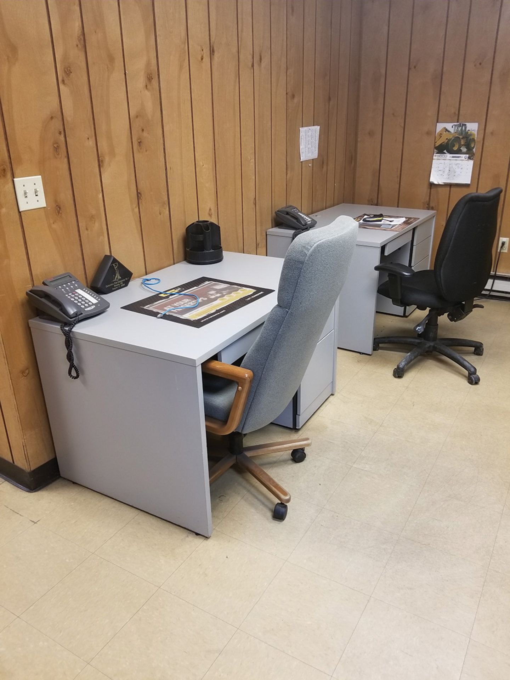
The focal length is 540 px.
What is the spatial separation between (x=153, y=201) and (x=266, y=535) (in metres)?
1.41

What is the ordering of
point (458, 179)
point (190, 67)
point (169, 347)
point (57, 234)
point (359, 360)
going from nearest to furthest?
1. point (169, 347)
2. point (57, 234)
3. point (190, 67)
4. point (359, 360)
5. point (458, 179)

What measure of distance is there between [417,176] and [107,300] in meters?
2.69

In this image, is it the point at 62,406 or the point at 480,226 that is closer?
the point at 62,406

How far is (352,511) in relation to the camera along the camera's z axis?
6.28 ft

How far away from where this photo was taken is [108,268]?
2.05 m

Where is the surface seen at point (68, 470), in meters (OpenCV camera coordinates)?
(-0.71, 0.50, 2.07)

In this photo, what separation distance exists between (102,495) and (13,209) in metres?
1.06

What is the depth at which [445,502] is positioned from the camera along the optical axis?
6.39 ft

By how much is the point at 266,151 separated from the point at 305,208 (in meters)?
0.64

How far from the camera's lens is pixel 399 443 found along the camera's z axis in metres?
2.29

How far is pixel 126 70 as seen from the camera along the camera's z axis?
2.03 metres

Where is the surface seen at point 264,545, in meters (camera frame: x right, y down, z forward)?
(0.03, 0.67, 1.77)

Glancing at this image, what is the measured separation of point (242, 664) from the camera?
140cm

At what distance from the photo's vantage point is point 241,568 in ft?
5.53

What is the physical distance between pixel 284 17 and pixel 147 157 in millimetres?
1284

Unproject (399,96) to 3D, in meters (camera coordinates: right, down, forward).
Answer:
(1.00, -1.68, 3.72)

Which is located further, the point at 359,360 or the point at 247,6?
the point at 359,360

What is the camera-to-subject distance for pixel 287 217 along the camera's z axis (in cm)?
308

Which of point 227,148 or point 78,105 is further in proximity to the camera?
point 227,148

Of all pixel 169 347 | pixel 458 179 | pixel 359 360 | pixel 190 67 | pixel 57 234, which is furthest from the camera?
pixel 458 179

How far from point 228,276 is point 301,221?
0.96 metres

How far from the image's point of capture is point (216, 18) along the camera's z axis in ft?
7.86
